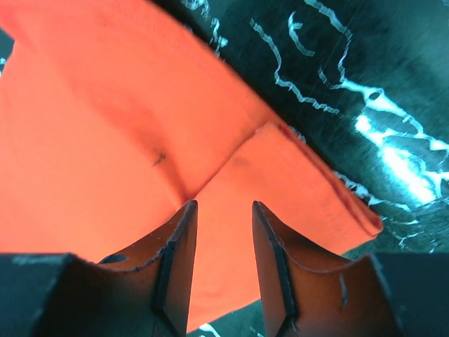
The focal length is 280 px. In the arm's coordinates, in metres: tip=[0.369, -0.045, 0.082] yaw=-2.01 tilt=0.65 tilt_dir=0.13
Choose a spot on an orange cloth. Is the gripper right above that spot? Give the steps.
Orange cloth: pixel (127, 123)
Spot straight below the gripper: (257, 170)
Error right in the image ~ -0.107 m
Error up in the image ~ 0.031 m
Image right, in the arm's axes = (cos(yaw), sin(yaw)) = (cos(-2.01), sin(-2.01)) = (-0.425, -0.905)
Image up, in the arm's axes = (-sin(yaw), cos(yaw)) = (0.905, -0.425)
Move = error right * image right + error up * image up = -0.107 * (-0.425, -0.905) + 0.031 * (0.905, -0.425) = (0.074, 0.084) m
Target = tip + move = (0.369, -0.045) + (0.074, 0.084) = (0.443, 0.039) m
Distance to move = sqrt(0.074**2 + 0.084**2) = 0.112 m
Lined up (within 0.02 m)? 0.112 >= 0.02, so no
